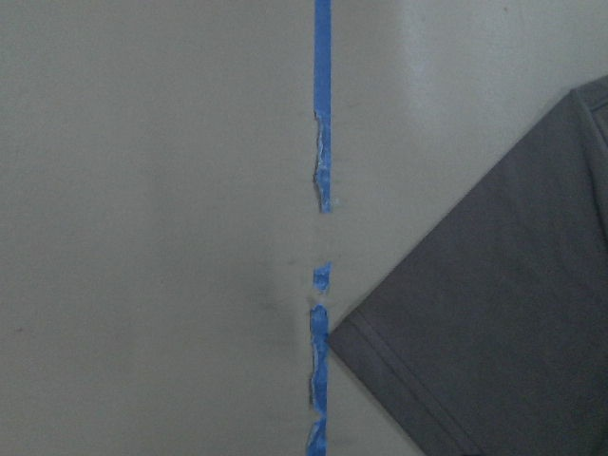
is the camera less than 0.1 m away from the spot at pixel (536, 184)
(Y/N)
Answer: N
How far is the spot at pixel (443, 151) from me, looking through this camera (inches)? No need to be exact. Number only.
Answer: 10
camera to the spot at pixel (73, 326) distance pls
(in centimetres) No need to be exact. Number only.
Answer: 21
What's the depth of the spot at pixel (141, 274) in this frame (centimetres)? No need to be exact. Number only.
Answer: 22
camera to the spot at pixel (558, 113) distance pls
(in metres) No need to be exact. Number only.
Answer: 0.28
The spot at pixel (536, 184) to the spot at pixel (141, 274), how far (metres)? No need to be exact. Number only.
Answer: 0.23
